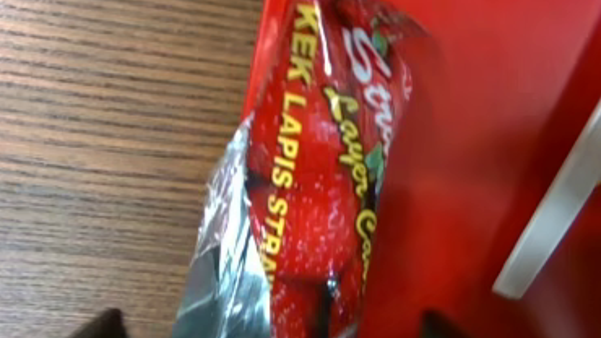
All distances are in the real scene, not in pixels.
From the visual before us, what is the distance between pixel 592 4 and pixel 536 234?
5.8 centimetres

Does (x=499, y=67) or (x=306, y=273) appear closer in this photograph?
(x=306, y=273)

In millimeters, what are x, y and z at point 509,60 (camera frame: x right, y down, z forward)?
(50, -26, 128)

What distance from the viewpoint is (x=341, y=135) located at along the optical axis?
0.264ft

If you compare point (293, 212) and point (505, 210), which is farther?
point (505, 210)

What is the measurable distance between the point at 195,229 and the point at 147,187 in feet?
0.054

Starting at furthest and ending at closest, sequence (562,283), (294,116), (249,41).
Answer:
(562,283), (249,41), (294,116)

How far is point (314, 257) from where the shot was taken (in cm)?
8.6

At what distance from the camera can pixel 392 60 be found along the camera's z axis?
0.088 meters

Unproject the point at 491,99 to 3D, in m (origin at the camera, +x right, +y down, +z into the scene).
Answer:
(0.047, -0.017, 0.131)

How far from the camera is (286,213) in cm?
8.3

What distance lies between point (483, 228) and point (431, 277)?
1.9cm

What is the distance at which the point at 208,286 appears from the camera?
0.295 ft

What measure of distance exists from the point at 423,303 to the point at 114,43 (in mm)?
103

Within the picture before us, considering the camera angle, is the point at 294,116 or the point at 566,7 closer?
the point at 294,116

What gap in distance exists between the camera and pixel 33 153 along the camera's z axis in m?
0.122

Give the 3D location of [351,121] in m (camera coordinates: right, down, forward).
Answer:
(0.008, -0.007, 0.081)

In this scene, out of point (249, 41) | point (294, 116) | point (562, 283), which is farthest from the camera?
point (562, 283)

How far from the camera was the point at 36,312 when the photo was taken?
0.134 m

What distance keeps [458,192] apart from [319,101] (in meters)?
0.071

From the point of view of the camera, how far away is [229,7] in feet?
0.390

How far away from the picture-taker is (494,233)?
142 millimetres
